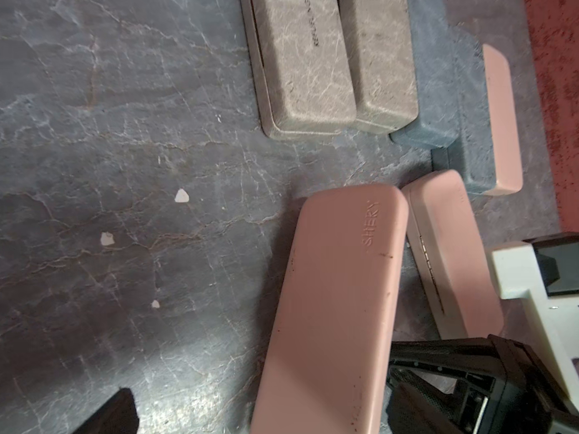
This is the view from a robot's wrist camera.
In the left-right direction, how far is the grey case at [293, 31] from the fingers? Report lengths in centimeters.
Something like 2.0 centimetres right.
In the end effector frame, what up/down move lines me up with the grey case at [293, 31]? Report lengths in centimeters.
12.0 centimetres up.
